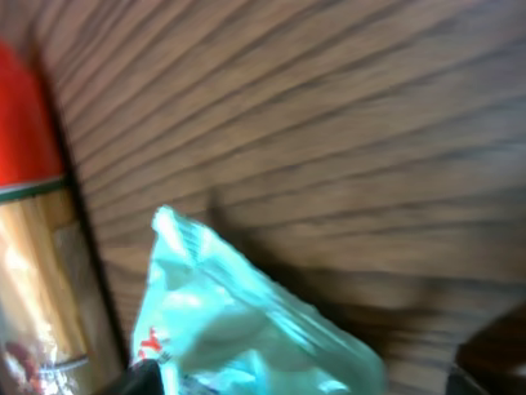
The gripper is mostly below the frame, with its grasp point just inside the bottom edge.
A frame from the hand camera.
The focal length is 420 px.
TCP lateral offset to the mint-green plastic packet near x=273, y=380: Left 7 mm.
